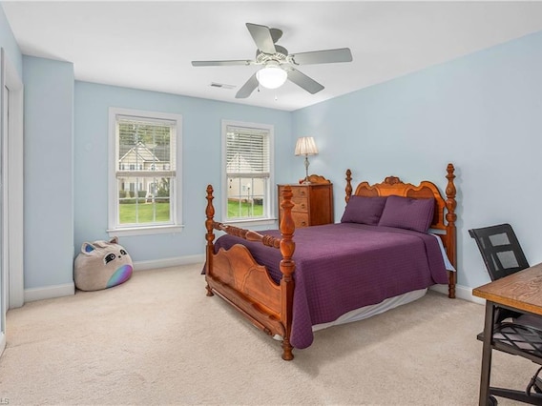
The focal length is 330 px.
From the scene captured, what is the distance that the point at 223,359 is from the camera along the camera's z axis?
2.19 m

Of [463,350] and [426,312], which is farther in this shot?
[426,312]

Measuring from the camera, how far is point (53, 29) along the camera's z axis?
8.92 ft

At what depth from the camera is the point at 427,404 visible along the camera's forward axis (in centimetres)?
172

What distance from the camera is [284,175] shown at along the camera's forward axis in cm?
572

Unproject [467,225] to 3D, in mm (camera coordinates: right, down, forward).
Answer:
(1984, 227, 3297)

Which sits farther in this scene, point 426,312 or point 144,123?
point 144,123

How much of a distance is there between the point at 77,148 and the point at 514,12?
4579 mm

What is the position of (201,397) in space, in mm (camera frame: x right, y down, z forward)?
(-379, 1069, 1794)

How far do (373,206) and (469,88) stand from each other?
1553 millimetres

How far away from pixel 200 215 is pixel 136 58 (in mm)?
2288

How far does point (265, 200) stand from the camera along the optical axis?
222 inches

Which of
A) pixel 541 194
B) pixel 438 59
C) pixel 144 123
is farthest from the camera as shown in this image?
pixel 144 123

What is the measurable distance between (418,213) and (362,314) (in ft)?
4.34

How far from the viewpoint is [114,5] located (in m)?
2.37

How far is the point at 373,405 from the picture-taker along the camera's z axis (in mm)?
1721

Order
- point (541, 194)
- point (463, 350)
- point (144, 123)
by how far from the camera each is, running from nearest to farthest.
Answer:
point (463, 350) < point (541, 194) < point (144, 123)

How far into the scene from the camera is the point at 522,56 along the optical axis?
2.87m

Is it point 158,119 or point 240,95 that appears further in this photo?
point 158,119

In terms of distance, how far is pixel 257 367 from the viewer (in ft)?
6.87

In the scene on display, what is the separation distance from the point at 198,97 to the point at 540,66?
396 centimetres

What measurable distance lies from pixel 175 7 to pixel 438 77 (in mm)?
2750

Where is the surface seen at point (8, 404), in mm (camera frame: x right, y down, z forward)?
(-1397, 1073, 1747)
